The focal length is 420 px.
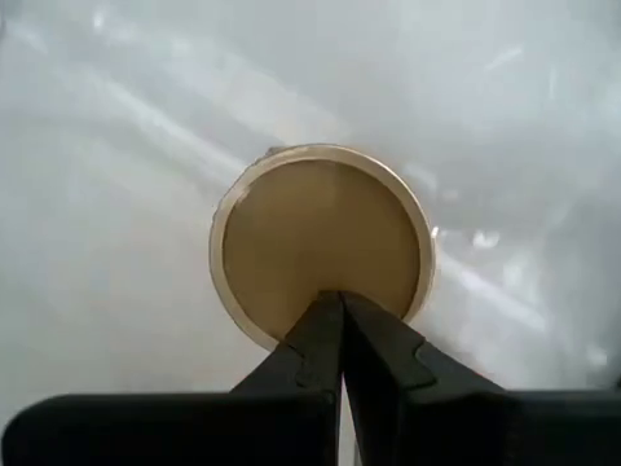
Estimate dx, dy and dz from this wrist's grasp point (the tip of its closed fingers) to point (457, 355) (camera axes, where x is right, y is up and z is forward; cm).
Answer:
(6.6, -4.3, 10.5)

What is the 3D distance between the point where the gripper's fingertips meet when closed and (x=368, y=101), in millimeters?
121

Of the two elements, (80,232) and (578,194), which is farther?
(80,232)

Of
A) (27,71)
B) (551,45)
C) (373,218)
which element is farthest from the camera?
(27,71)

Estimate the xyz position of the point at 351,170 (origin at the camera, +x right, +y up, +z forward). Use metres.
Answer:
(0.010, 0.015, 0.104)

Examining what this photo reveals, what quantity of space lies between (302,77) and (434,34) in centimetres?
6.3

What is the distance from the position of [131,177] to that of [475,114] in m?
0.171

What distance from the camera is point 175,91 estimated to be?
0.671 feet

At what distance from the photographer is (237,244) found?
10.7 centimetres

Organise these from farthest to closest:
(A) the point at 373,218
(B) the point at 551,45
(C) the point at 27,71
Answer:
(C) the point at 27,71, (B) the point at 551,45, (A) the point at 373,218

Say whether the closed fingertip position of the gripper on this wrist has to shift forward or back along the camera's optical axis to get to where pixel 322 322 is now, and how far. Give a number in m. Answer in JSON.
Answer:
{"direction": "back", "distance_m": 0.027}

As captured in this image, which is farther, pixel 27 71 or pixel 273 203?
pixel 27 71

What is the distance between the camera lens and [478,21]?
18.8 centimetres

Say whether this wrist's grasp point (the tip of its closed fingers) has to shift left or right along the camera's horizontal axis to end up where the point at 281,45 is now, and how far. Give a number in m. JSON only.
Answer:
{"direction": "left", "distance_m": 0.023}

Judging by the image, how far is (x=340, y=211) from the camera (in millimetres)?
104

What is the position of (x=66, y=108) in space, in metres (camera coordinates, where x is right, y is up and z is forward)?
(-0.124, 0.064, 0.210)

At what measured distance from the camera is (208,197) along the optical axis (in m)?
0.212

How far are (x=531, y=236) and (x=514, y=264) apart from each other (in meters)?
0.016

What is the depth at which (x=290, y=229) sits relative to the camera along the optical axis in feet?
0.345

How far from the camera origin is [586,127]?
19.1 centimetres

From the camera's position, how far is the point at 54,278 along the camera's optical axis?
22.7 centimetres

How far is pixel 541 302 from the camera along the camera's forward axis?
8.13 inches

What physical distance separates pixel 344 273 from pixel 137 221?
0.150m

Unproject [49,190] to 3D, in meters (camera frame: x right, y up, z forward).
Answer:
(-0.138, 0.022, 0.218)

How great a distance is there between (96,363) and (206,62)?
6.85 inches

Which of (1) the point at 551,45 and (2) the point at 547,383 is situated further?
(2) the point at 547,383

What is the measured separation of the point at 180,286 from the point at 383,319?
0.526ft
